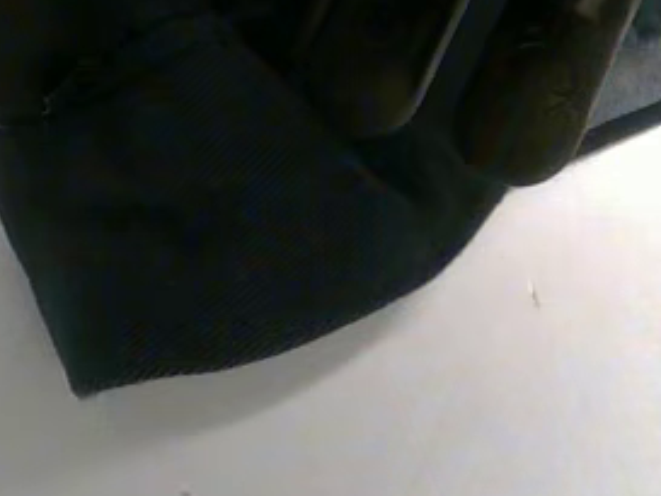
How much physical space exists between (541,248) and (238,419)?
0.064 metres

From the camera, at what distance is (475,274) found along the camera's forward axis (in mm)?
157

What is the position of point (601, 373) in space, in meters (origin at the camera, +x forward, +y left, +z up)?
(0.160, -0.043, -0.020)

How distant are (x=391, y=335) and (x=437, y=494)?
0.075ft

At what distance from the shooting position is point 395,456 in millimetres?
137

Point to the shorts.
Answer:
(211, 240)

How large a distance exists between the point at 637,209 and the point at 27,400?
0.116 meters

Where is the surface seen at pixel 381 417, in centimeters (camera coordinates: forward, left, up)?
(13.8, -0.7, -2.3)

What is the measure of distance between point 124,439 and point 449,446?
1.87 inches

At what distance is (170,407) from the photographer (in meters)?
0.125

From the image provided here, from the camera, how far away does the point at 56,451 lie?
11.6cm

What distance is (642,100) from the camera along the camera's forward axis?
19.4 cm

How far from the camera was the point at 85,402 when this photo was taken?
4.72 inches

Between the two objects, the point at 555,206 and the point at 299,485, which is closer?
the point at 299,485

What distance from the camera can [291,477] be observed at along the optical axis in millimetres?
129

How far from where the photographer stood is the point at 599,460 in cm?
15.3
